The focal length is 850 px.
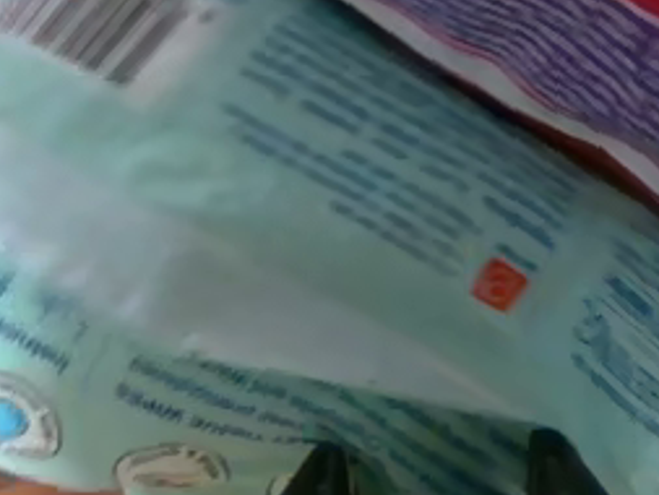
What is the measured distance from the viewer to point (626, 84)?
0.07 meters

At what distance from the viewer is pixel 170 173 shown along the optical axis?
3.97 inches

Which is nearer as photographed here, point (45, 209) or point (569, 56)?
point (569, 56)

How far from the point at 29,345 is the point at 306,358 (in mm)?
33

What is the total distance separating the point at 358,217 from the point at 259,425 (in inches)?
1.06

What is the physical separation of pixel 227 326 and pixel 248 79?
0.03m

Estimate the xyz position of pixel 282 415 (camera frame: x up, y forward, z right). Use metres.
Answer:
(-0.019, 0.100, -0.005)

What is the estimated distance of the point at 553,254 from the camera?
0.315ft

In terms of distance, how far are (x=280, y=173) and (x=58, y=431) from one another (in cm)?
4.1

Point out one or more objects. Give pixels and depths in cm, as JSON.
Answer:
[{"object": "mint-green packet", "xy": [303, 238], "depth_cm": 9.8}]

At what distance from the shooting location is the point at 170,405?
10.2 centimetres

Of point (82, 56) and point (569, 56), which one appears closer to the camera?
point (569, 56)

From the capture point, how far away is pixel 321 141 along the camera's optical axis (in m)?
0.10

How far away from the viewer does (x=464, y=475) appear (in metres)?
0.10

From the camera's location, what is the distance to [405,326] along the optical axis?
0.10 m

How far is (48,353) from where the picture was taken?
103 millimetres

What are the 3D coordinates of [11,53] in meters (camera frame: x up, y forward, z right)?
(0.024, 0.106, -0.038)
